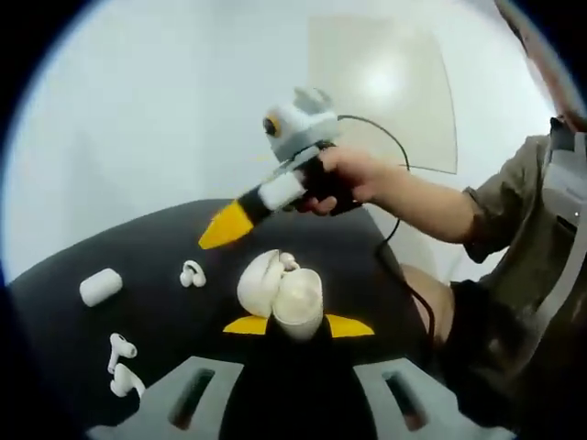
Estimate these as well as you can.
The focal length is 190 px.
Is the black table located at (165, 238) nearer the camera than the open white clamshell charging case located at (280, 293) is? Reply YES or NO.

NO

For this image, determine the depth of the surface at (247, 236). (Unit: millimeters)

305mm

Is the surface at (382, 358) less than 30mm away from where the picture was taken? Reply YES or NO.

NO

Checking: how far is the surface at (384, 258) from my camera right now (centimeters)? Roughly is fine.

23cm

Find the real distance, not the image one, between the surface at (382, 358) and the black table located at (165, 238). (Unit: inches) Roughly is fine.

14in

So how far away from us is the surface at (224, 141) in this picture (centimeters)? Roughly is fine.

73cm

